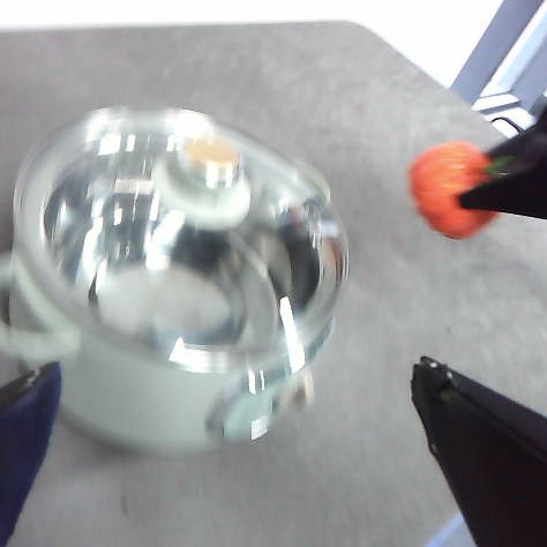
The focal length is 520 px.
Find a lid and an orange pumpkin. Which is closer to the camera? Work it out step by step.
Lid: at (234, 269), depth ≈ 50.0 cm
Orange pumpkin: at (450, 169), depth ≈ 43.9 cm
Compare the depths: 43.9 < 50.0
Closer: orange pumpkin
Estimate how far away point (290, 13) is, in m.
1.068
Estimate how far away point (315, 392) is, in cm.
48.2
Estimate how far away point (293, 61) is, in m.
0.951
